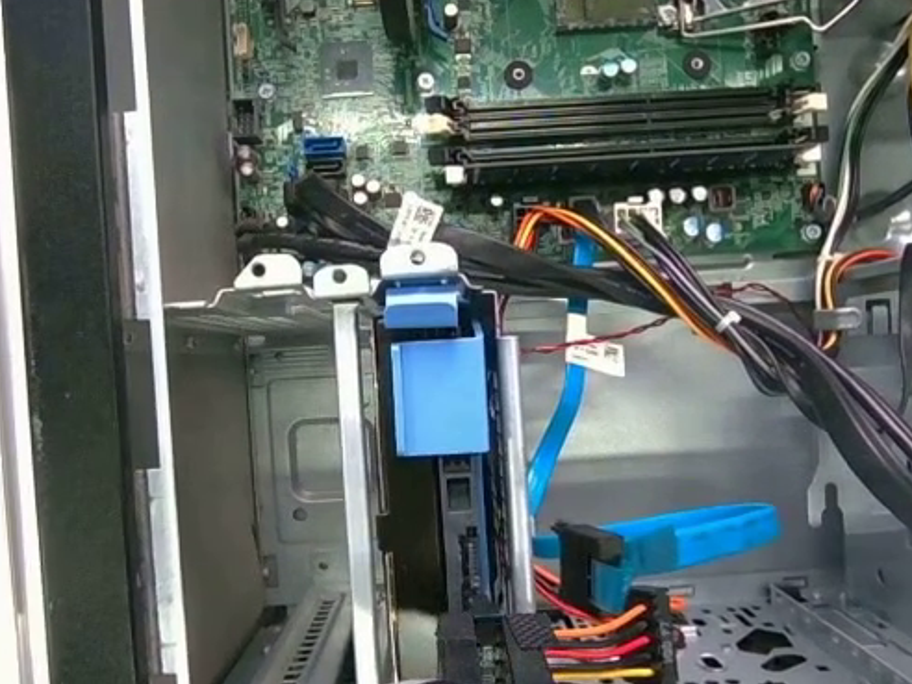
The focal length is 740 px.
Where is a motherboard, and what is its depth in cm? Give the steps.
Location: (494, 65)
Opposite edges: (230, 84), (812, 84)
Span in the image = 812 − 230 = 582 px
Actual span ≈ 24.1 cm
Depth = focal length × actual span ÷ span in the image = 740 × 24.1 ÷ 582 = 30.6 cm
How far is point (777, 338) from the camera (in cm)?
24.9
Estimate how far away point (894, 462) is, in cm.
20.4
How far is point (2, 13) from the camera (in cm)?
14.9
